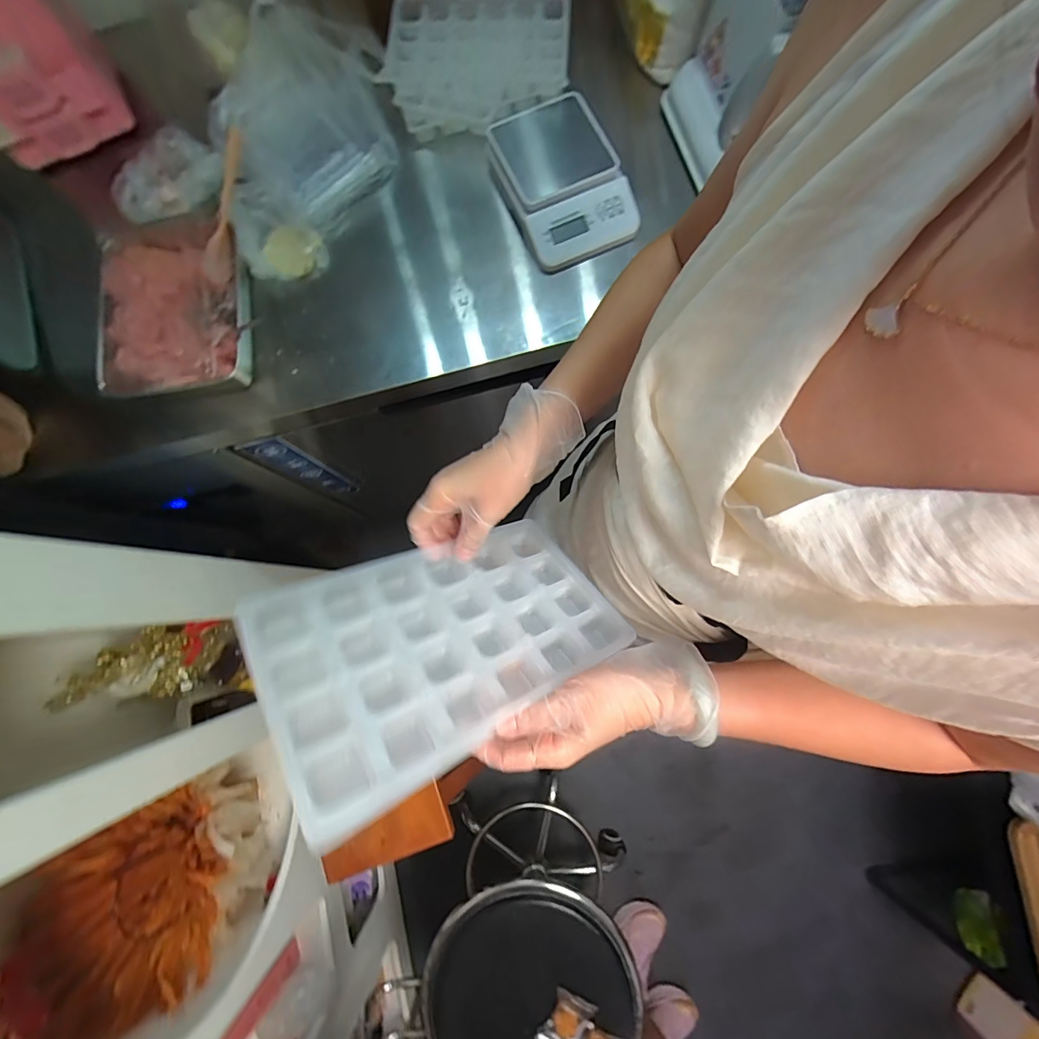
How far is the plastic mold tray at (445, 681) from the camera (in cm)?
33.1
